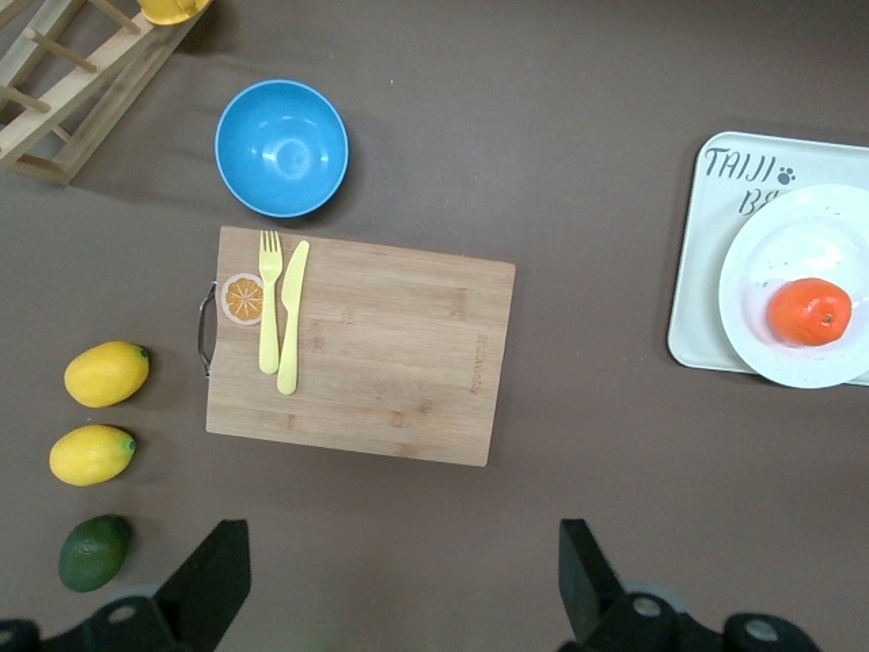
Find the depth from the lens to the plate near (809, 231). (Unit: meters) Roughly 0.597 meters.
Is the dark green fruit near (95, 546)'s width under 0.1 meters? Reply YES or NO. YES.
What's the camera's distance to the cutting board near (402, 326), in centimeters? Roughly 59.3 centimeters.
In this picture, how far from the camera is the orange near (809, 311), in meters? Roughly 0.544 meters.
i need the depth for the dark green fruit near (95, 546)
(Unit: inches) Roughly 23.1 inches.
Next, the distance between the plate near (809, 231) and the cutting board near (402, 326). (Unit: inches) Roughly 18.8 inches.
